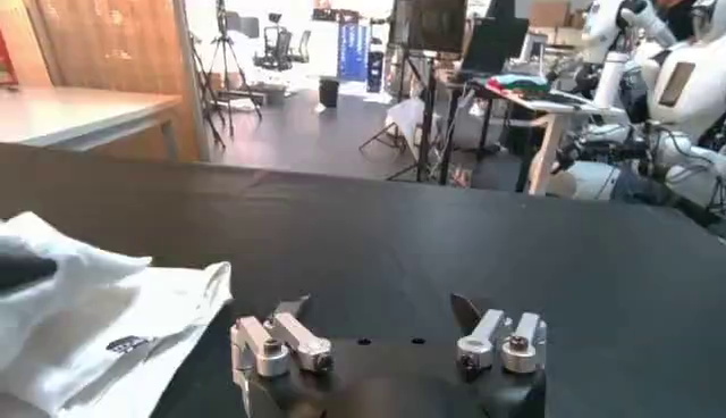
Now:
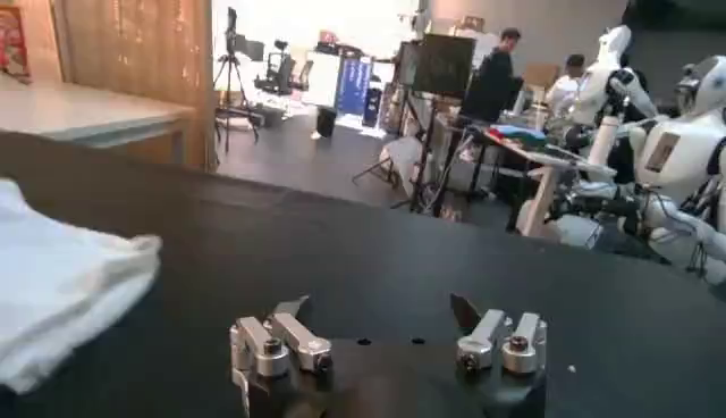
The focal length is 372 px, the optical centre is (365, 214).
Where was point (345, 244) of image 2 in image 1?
[313, 220]
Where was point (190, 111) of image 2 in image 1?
[175, 100]
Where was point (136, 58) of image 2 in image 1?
[122, 52]
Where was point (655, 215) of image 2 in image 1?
[667, 153]
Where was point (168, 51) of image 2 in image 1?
[148, 41]
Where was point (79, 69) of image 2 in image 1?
[66, 71]
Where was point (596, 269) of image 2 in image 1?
[579, 220]
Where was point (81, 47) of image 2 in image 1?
[63, 47]
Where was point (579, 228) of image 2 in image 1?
[594, 174]
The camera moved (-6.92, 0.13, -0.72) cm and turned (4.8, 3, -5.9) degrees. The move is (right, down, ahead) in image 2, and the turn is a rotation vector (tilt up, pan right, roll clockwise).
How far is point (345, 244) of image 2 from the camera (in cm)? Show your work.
In image 1: (313, 220)
Lens distortion: small
Corrected for the turn = (313, 220) rotated by (-4.8, -3, 5.9) degrees = (291, 245)
Disparity in x = 291 − 345 = -54 px
Pixels from centre = 291 − 365 = -74 px
Depth = (focal length × move right − pixels from centre × move ahead) / disparity = (372 × (-6.92) − (-74) × (-0.72)) / (-54) = (-2574.24 − 53.28) / (-54) = -2627.52 / (-54) = 48.7 cm
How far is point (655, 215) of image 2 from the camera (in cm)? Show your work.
In image 1: (667, 153)
Lens distortion: small
Corrected for the turn = (667, 153) rotated by (-4.8, -3, 5.9) degrees = (637, 215)
Disparity in x = 637 − 655 = -18 px
Pixels from centre = 637 − 365 = 272 px
Depth = (focal length × move right − pixels from centre × move ahead) / disparity = (372 × (-6.92) − 272 × (-0.72)) / (-18) = (-2574.24 − (-195.84)) / (-18) = -2378.4 / (-18) = 132.1 cm
